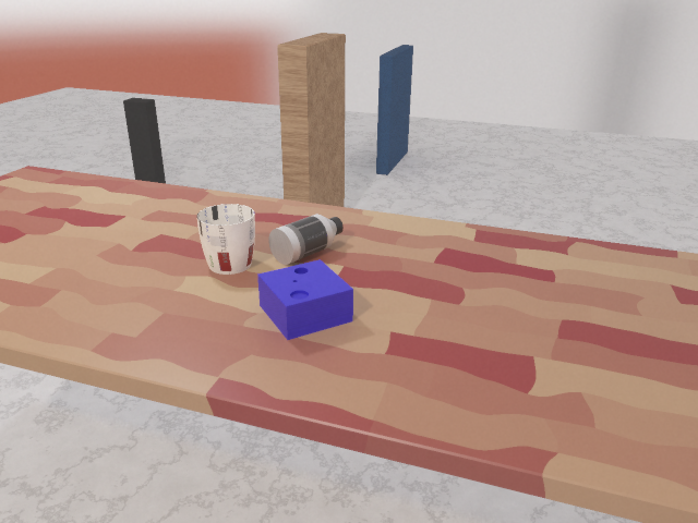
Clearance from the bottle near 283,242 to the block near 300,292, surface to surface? 0.077 m
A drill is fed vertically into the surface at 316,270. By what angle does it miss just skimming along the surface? 90°
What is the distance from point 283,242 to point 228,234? 0.090 m
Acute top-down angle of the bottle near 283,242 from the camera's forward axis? 44°
